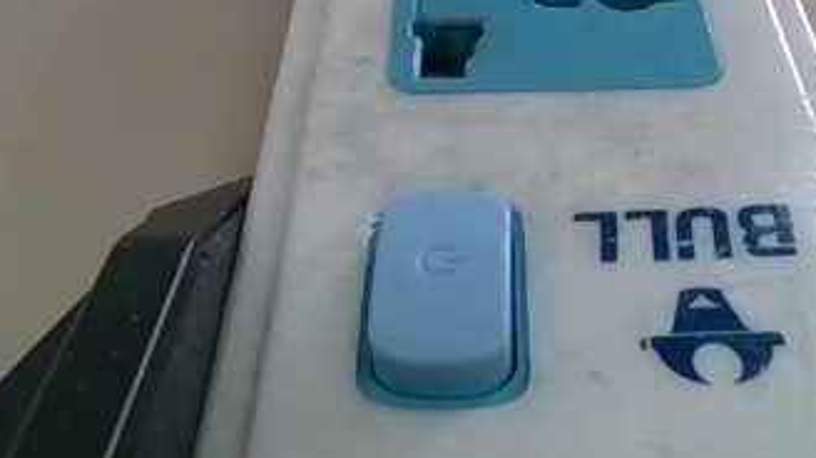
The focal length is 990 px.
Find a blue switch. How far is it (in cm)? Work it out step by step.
Position in the image: (446, 294)
Edge pixels: (366, 299), (523, 299)
Size in the image = 523 − 366 = 157 px
Physical size ≈ 1.2 cm
Depth = focal length × physical size ÷ size in the image = 990 × 1.2 ÷ 157 = 7.6 cm
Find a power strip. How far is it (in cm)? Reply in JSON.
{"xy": [585, 406], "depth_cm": 6.9}
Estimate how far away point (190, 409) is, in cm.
6.9
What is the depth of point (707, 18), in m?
0.100
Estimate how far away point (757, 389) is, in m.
0.069
